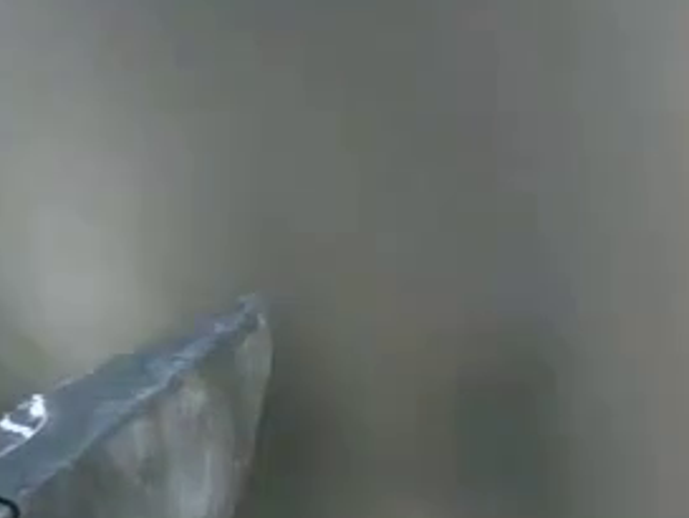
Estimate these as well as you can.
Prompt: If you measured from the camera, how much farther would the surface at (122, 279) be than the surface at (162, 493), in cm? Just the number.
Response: 7

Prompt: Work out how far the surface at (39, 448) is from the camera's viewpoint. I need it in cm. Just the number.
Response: 7

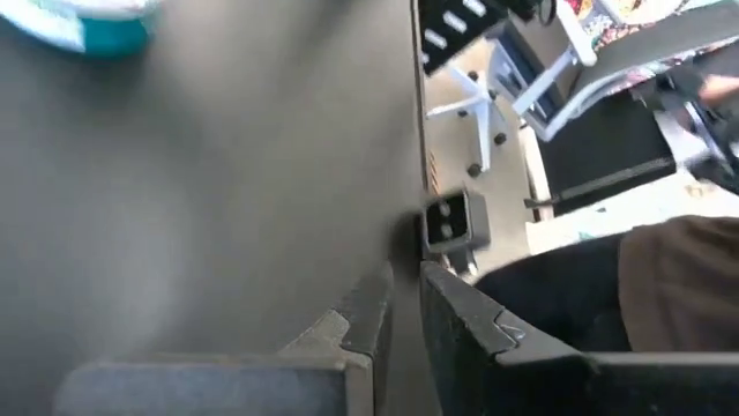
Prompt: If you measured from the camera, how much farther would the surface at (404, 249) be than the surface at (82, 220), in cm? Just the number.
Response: 13

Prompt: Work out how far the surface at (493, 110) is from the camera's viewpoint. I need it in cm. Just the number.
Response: 201

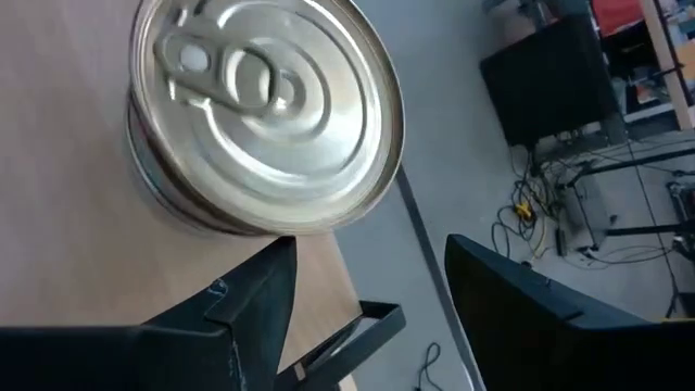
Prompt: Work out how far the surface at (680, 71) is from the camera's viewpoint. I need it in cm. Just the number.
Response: 178

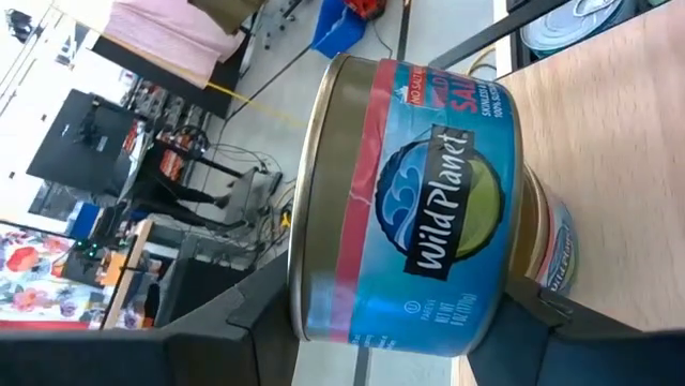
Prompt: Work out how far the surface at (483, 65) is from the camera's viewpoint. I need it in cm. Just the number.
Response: 157

